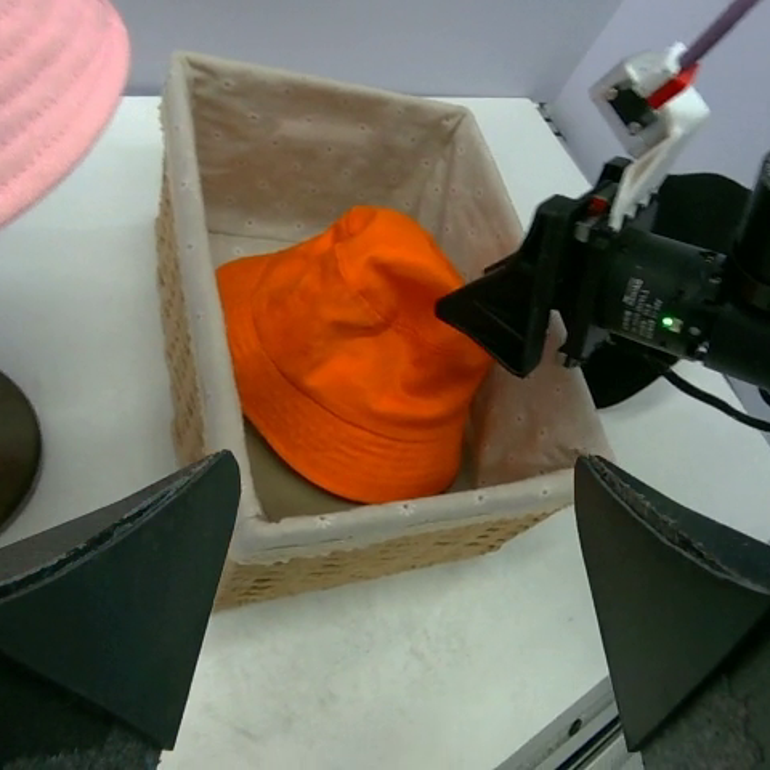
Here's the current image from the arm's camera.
Q: How far in front of the end effector tip, along its axis, is the orange hat at <356, 384>?
A: 0.214 m
Q: What's the lateral misalignment of the pink bucket hat at <21, 76> relative to the jaws?
A: left: 0.096 m
Q: Need depth of the pink bucket hat at <21, 76> from the camera.
A: 0.153 m
Q: The gripper must shift which way to line up with the orange hat at <356, 384>, left or right?
A: left
